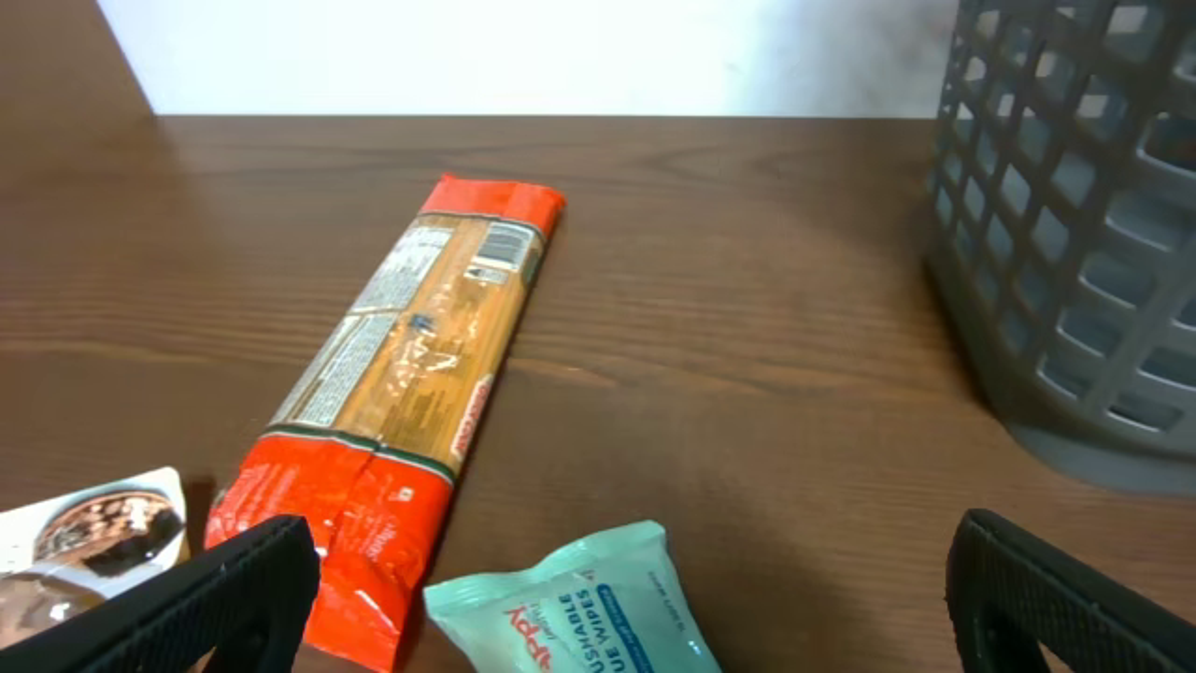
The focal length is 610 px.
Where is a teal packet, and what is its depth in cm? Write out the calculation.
Location: (587, 615)
Edge pixels: (425, 597), (683, 597)
Apparent size = 683 − 425 = 258 px
Physical size ≈ 8.2 cm
Depth = focal length × physical size ÷ apparent size = 610 × 8.2 ÷ 258 = 19.4 cm
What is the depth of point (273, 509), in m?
0.215
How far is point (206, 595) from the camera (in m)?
0.075
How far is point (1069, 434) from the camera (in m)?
0.238
